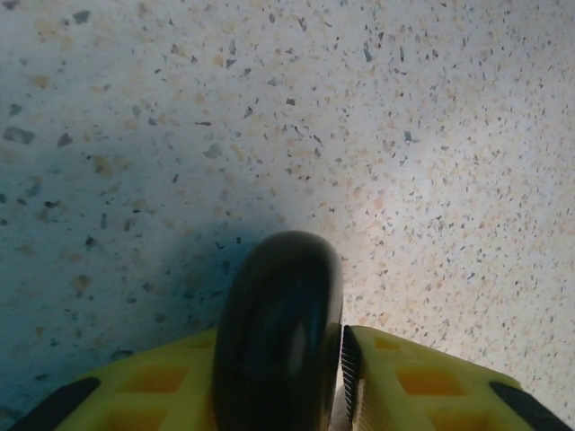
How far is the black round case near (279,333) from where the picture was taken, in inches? Approximately 2in.
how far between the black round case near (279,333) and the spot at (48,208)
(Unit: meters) The distance is about 0.05m.
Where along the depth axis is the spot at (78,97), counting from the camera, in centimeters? I'd say 7cm.
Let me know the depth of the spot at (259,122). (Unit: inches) The spot at (259,122) sits about 4in away.
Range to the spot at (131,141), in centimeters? The depth is 8cm.
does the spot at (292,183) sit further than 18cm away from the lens No.
